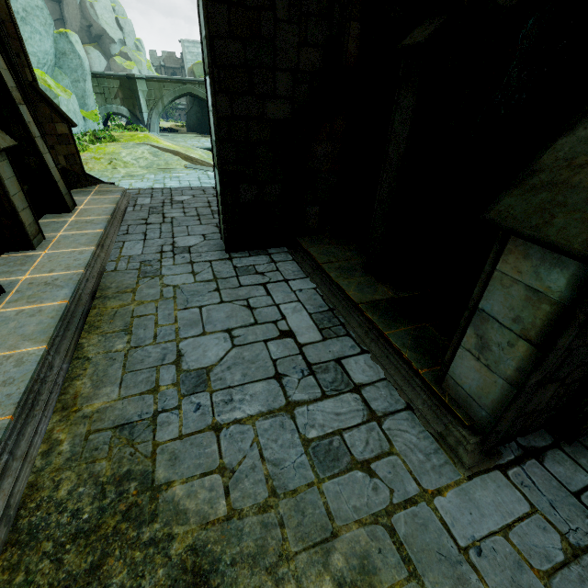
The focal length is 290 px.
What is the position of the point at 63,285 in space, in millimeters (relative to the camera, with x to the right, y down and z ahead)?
(-4122, -156, 5266)

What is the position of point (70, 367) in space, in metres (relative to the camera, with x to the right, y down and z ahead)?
(-3.10, 1.01, 4.07)

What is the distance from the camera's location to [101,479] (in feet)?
9.52

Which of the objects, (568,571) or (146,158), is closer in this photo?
(568,571)

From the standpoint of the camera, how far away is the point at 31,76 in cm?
879

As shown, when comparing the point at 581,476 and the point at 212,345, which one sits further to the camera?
the point at 212,345

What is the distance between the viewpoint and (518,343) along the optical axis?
270cm

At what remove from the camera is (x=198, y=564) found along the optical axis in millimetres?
2395

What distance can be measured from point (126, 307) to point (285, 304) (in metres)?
2.86

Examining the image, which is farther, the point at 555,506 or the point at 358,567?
the point at 555,506

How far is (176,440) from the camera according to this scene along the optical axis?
326 centimetres

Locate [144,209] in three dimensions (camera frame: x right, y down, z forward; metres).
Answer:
(-5.01, -2.82, 9.86)

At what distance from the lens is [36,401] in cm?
346

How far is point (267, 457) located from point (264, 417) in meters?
0.49

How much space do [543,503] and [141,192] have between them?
44.8 feet

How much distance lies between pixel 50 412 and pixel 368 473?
12.1 feet

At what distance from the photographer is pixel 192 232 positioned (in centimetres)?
834

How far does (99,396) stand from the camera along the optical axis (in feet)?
12.1

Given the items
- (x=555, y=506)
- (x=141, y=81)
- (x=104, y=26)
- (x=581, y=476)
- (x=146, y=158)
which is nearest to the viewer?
(x=555, y=506)

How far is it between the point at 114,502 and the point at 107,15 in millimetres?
70183

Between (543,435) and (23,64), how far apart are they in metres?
14.6

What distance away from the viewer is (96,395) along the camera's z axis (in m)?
3.71

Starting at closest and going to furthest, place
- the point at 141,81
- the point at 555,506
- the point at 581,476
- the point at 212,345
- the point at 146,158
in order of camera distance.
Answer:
the point at 555,506 < the point at 581,476 < the point at 212,345 < the point at 146,158 < the point at 141,81
